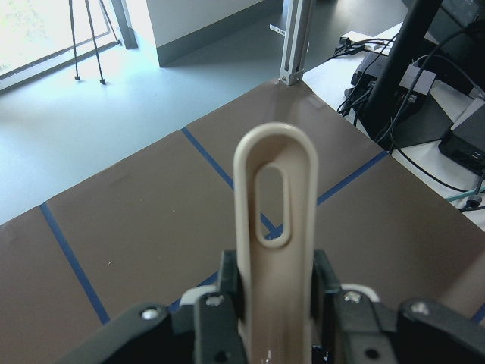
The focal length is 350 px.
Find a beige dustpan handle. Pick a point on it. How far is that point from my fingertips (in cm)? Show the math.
Where the fingertips would meet: pixel (273, 266), depth ≈ 15.9 cm
Beige dustpan handle: pixel (275, 267), depth ≈ 15.1 cm
Ahead = object depth - fingertip depth = 15.1 - 15.9 = -0.8 cm
Right of the fingertips ≈ 0.0 cm
Down from the fingertips ≈ -0.2 cm
Distance = √(ahead² + right² + down²) = √((-0.8)² + 0.0² + (-0.2)²) = 0.8 cm
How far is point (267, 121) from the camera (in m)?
0.599
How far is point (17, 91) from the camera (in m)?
1.732
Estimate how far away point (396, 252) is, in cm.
47.5
